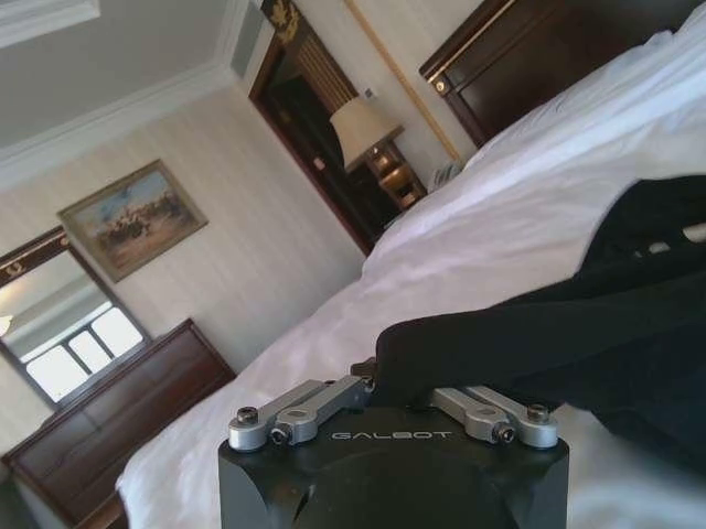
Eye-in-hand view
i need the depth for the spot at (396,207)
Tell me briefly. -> 380 centimetres or so.
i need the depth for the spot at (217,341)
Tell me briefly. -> 322 centimetres or so.
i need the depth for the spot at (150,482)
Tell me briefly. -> 91 centimetres or so.
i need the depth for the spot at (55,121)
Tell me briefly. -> 291 centimetres or so.
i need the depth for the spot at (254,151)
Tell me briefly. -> 364 centimetres or so.
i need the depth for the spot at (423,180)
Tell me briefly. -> 282 centimetres or so.
